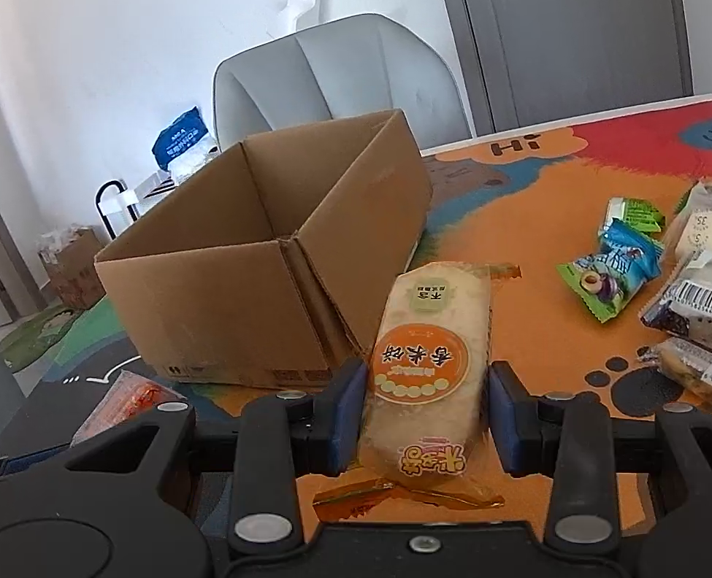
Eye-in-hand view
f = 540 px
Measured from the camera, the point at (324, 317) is 267mm away.
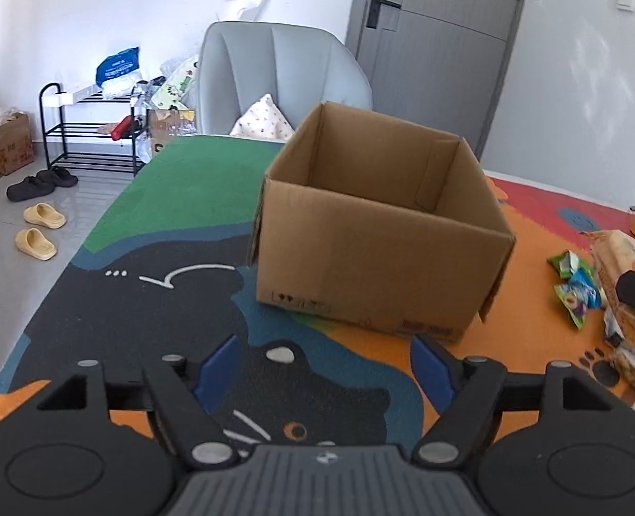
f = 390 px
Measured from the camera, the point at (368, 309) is 246mm away.
